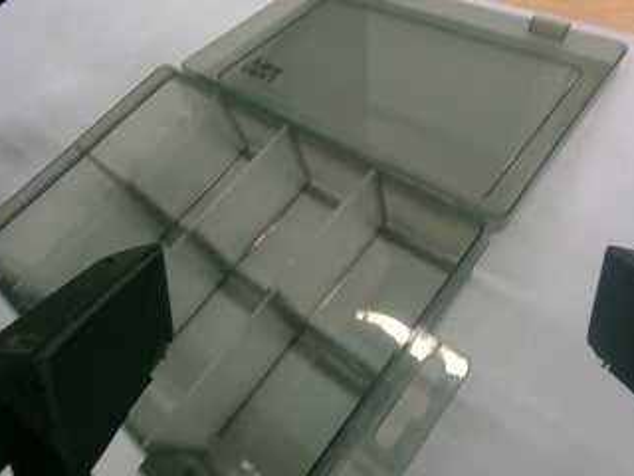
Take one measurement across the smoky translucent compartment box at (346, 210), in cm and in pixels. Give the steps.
Actual size: about 28.4 cm
Opposite edges: (151, 383), (561, 23)
Apparent size = sqrt((561 - 151)^2 + (383 - 23)^2) = 546 px
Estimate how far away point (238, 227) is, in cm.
19.8
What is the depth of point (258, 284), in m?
0.205
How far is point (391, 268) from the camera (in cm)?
19.4
